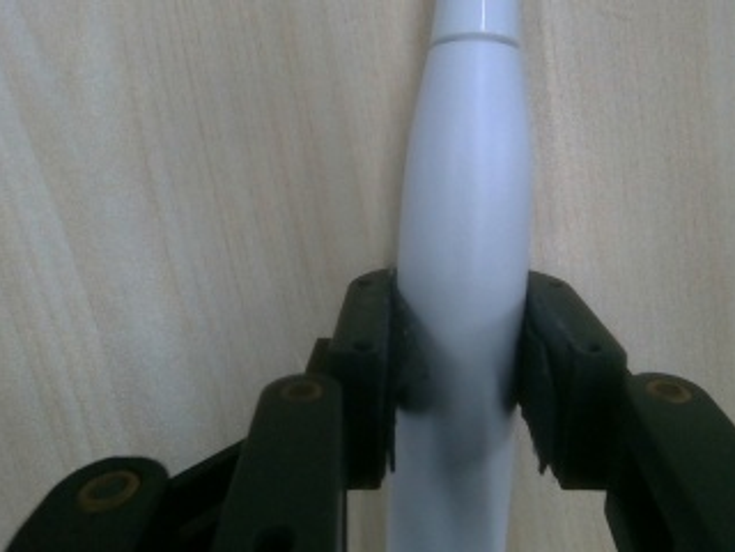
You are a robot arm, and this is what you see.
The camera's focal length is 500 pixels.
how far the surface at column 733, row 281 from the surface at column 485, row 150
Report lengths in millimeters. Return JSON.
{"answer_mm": 74}
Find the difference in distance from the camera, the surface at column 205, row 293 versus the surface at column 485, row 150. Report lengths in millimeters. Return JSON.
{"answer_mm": 36}
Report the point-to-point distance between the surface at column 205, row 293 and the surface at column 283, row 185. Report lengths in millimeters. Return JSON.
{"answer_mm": 30}
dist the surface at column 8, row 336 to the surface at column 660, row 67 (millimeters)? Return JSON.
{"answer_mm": 155}
